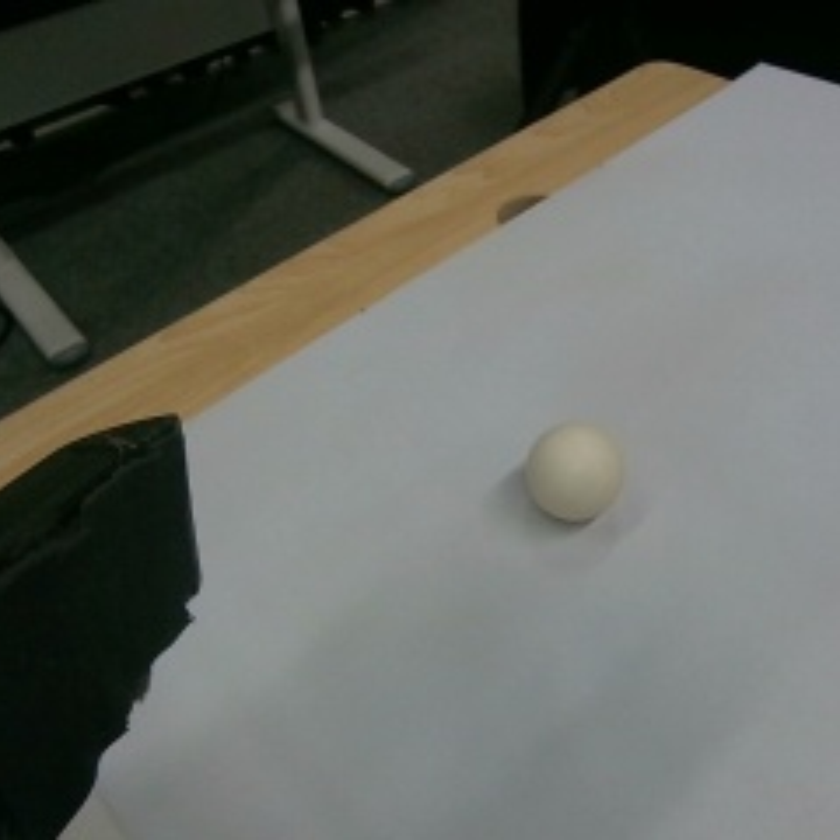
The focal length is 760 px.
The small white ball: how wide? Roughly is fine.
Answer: about 38 mm
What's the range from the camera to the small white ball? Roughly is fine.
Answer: about 299 mm
